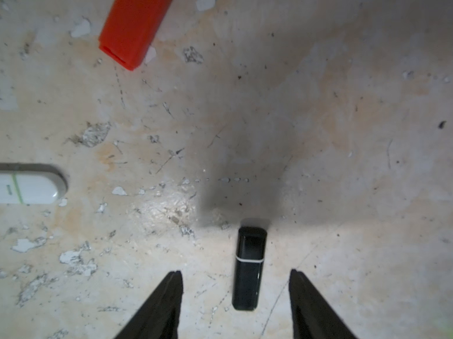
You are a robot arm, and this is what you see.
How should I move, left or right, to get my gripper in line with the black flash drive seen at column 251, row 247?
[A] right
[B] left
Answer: A
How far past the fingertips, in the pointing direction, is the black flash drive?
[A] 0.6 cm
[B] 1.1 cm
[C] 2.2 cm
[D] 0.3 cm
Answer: C
